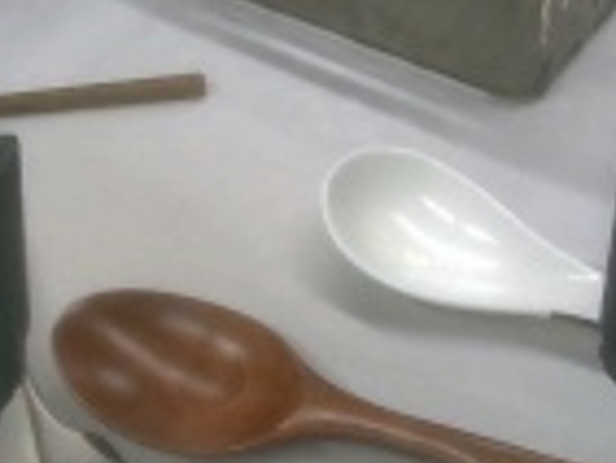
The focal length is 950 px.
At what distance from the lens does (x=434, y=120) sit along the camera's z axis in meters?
0.30

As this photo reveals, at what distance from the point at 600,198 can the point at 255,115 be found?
0.361ft

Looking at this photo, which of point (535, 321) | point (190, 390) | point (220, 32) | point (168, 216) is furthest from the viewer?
point (220, 32)

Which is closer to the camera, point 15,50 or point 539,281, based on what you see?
point 539,281

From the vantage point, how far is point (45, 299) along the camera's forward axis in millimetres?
272

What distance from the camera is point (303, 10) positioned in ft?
1.09

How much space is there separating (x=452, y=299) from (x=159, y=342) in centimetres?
7.3

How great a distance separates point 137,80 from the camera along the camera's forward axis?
12.89 inches

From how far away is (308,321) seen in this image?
257mm

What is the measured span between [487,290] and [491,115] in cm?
7.6

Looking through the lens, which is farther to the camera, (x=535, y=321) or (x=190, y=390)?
(x=535, y=321)

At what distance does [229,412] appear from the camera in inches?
8.82

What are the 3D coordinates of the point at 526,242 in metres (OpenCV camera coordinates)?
(0.055, 0.002, 0.251)

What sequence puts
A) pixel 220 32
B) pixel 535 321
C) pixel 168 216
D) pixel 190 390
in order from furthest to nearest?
pixel 220 32, pixel 168 216, pixel 535 321, pixel 190 390

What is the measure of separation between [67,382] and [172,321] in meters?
0.03

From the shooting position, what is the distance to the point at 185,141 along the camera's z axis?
0.31 metres

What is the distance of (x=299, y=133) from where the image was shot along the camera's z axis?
30.4 centimetres

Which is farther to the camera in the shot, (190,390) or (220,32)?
(220,32)

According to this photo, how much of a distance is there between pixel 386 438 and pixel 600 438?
0.161 feet

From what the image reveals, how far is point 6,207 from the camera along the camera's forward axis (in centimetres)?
8.9

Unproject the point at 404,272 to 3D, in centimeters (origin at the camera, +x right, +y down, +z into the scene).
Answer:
(2.4, 1.0, 24.9)

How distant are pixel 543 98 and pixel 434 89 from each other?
3.4 cm

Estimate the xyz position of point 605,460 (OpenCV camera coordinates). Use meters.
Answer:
(0.066, 0.050, 0.224)
